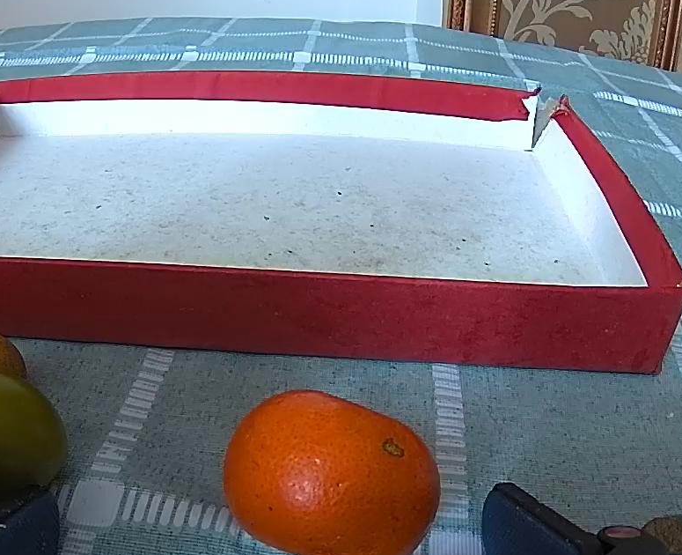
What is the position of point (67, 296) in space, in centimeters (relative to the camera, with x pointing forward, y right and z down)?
(18.7, -8.2, 0.5)

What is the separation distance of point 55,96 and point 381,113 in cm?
18.2

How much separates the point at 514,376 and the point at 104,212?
0.591 ft

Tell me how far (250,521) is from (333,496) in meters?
0.019

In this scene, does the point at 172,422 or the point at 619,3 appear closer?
the point at 172,422

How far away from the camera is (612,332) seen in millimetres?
197

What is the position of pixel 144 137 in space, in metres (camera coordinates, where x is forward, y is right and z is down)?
(0.340, -0.104, -0.077)

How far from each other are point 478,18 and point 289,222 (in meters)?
0.696

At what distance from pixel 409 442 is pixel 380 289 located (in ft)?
0.209

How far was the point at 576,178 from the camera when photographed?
30.6 cm

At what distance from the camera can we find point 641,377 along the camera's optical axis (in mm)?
207

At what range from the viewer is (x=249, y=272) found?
0.182m

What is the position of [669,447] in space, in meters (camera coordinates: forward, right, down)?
(0.180, 0.102, 0.049)

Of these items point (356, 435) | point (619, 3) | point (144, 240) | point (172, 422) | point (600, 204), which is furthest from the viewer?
point (619, 3)

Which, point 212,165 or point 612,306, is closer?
point 612,306

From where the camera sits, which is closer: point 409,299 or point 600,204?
point 409,299

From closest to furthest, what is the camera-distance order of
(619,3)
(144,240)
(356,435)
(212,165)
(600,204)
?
(356,435), (144,240), (600,204), (212,165), (619,3)

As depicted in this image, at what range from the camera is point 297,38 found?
580 mm

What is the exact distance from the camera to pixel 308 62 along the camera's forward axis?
504 millimetres

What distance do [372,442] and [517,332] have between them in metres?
0.088

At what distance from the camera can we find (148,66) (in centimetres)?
49.1

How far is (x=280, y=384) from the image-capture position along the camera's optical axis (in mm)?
194

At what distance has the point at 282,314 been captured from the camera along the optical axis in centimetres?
19.2
